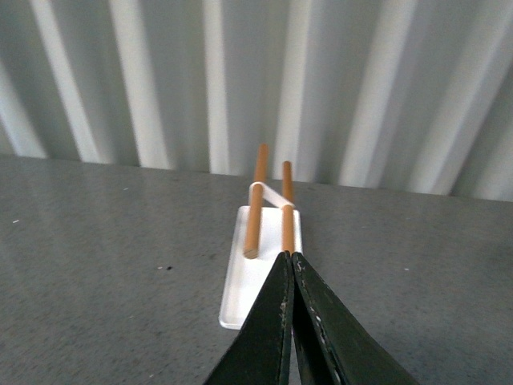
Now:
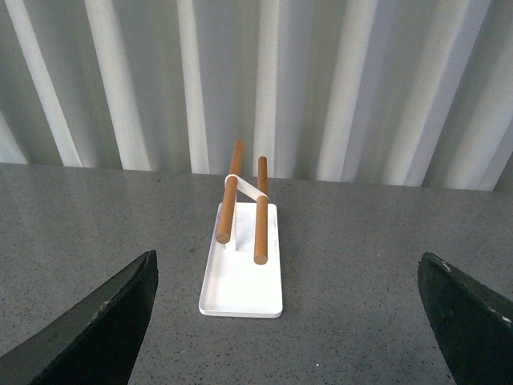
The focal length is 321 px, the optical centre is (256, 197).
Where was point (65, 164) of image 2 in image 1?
[83, 159]
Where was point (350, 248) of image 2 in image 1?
[376, 260]
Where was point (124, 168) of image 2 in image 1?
[142, 165]
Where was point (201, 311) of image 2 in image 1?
[222, 324]
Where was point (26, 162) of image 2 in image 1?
[45, 156]
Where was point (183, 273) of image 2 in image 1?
[203, 281]
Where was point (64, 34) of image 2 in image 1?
[87, 28]
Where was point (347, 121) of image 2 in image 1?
[375, 125]
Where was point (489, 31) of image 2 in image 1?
out of view
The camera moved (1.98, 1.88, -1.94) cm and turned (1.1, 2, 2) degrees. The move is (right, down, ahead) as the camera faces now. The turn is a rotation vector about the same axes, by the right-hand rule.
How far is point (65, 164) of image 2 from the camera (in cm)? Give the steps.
Match in image 1: (83, 159)
Lens distortion: small
Without the rotation = (83, 159) rotated by (-1.1, -2, -2) degrees = (67, 171)
Parallax in y = 171 - 164 = 7 px, too small to triangulate
Estimated depth ≈ 73.0 cm
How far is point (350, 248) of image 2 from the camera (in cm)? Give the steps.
Match in image 1: (376, 260)
Lens distortion: small
Without the rotation = (376, 260) rotated by (-1.1, -2, -2) degrees = (366, 262)
Parallax in x = 366 - 350 = 16 px
Pixels from centre = 366 - 256 = 110 px
Depth = (focal length × move right - pixels from centre × move ahead) / parallax = (321 × 1.98 - 110 × (-1.94)) / 16 = (635.58 - (-213.4)) / 16 = 848.98 / 16 = 53.1 cm
